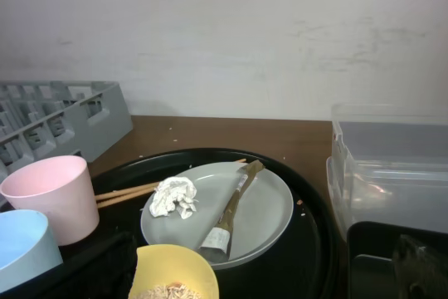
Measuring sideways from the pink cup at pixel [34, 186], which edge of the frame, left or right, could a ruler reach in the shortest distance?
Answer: left
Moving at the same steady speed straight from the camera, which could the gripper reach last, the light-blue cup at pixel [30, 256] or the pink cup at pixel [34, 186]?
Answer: the pink cup
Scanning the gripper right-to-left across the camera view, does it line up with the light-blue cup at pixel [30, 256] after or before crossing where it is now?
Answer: after
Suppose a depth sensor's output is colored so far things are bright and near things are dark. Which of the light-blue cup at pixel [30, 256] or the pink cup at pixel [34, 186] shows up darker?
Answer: the light-blue cup
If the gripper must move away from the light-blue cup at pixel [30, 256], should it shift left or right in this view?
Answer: right
